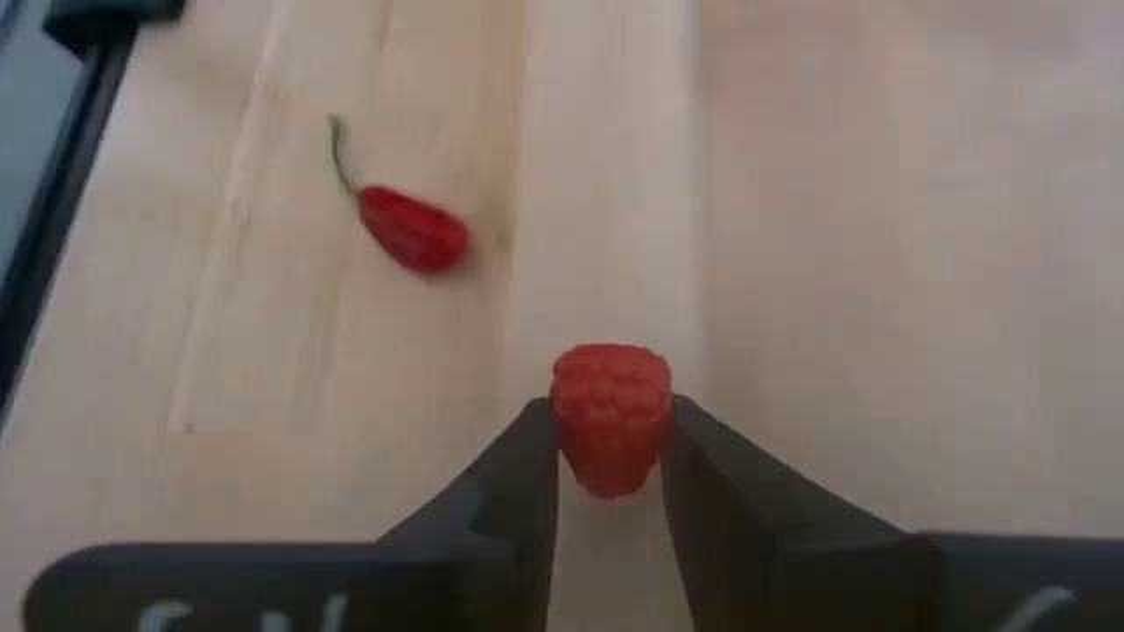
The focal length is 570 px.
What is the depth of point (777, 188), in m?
0.132
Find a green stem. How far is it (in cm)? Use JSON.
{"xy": [336, 144], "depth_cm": 16.4}
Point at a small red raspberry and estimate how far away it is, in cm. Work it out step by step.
Pixel: (612, 416)
Edge pixels: (612, 343), (612, 497)
Apparent span = 497 − 343 = 154 px
Physical span ≈ 2.7 cm
Distance = focal length × physical span / apparent span = 570 × 2.7 / 154 = 10.0 cm
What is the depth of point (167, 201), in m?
0.175
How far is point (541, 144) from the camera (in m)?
0.151
